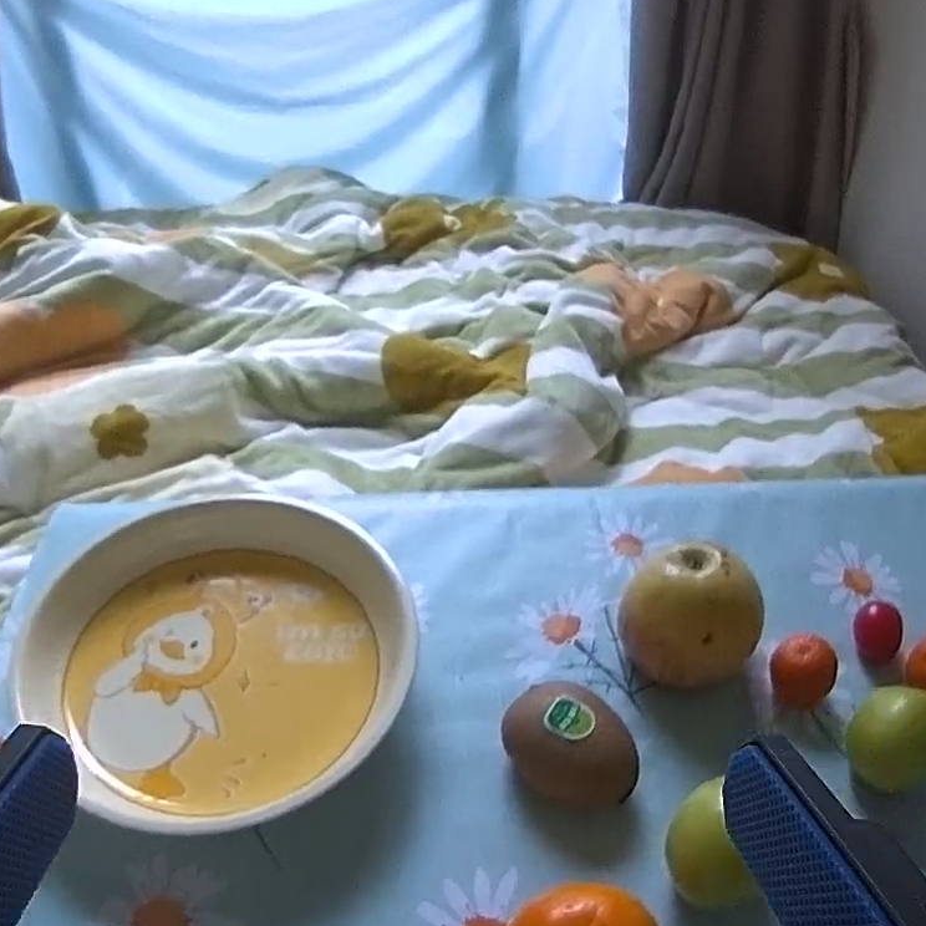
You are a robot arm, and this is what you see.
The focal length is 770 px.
Q: Which has fewer pixel columns between it and the image's right edge: the green apple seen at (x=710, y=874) or the kiwi?
A: the green apple
Q: If the green apple were mistakenly moved to exactly where the kiwi is, would it shift to the left or right?
A: left
